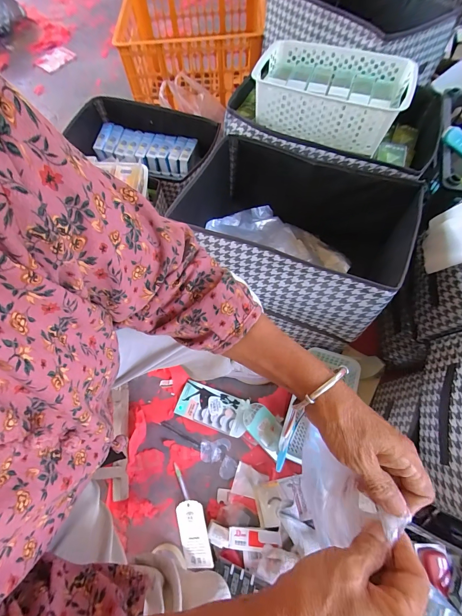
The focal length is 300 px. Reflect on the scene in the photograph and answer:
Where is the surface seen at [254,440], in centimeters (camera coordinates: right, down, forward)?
(5.5, 32.3, 69.5)

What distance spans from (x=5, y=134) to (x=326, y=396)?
0.876 ft

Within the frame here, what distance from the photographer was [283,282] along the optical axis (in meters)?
0.552

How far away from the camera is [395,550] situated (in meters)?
0.220

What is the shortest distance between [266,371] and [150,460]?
0.548m

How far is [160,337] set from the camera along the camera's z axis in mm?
363

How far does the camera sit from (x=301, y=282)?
535mm

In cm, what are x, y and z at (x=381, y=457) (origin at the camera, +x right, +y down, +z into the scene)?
(12.1, 12.2, 23.8)

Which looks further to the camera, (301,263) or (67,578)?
(301,263)

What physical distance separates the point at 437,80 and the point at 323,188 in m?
0.659

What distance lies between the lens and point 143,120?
0.994 m

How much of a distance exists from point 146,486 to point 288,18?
129.4cm

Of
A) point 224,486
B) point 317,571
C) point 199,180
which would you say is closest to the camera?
point 317,571

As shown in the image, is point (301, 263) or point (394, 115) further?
point (394, 115)

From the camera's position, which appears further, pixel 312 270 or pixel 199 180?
pixel 199 180

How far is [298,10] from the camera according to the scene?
879 mm

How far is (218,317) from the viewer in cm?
27.2

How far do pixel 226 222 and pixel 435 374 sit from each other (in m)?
0.549

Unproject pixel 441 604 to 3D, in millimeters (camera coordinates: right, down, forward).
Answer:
(361, 510, 490)

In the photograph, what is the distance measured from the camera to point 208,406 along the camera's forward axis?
724 millimetres

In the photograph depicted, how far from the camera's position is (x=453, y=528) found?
1.746 ft

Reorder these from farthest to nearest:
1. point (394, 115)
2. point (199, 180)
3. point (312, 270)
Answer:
point (199, 180) > point (394, 115) > point (312, 270)

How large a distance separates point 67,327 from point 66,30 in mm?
2052
